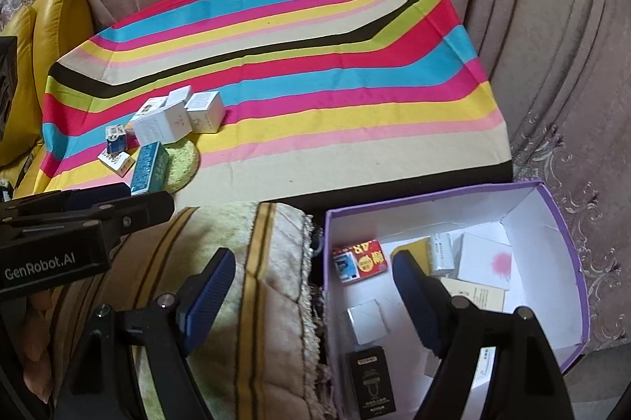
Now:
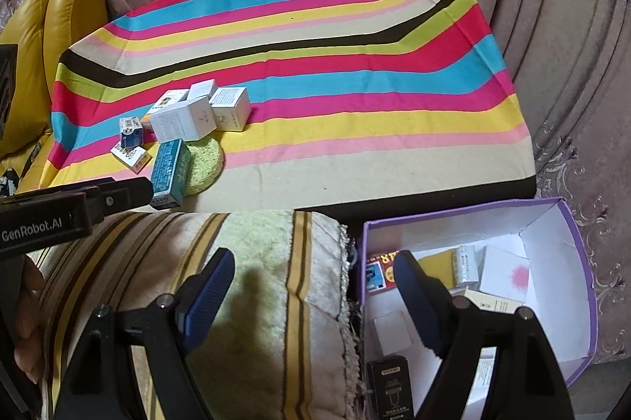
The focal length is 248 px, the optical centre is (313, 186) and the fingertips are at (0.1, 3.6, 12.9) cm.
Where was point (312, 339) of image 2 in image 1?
[267, 318]
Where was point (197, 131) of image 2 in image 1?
[174, 134]
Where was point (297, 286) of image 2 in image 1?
[256, 268]
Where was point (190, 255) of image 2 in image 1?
[159, 245]
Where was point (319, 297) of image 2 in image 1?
[277, 279]
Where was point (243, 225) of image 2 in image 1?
[210, 215]
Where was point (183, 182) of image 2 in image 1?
[161, 181]
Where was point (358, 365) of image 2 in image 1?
[319, 348]
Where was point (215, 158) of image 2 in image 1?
[190, 158]
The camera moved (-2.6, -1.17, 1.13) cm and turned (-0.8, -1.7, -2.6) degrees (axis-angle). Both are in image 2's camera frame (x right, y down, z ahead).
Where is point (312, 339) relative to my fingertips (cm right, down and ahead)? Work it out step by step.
Same point in image 1: (267, 318)
Lens distortion: too large to triangulate
Depth: about 11.8 cm
Right of the camera: about -0.1 cm
Down from the camera: about 8.5 cm
Offset = (right, down, depth) - fingertips = (-0.1, 8.5, 11.8) - (0.1, 3.6, 12.9) = (-0.2, 4.9, -1.1) cm
Would closing now pinch that exact spot? no
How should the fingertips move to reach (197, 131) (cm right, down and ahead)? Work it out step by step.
Same point in image 1: (174, 134)
Lens distortion: too large to triangulate
Depth: about 23.9 cm
Right of the camera: about -12.4 cm
Down from the camera: about -5.9 cm
Offset = (right, down, depth) - fingertips = (-12.4, -5.9, 23.9) - (0.1, 3.6, 12.9) = (-12.5, -9.5, 11.0) cm
Would closing now pinch that exact spot? no
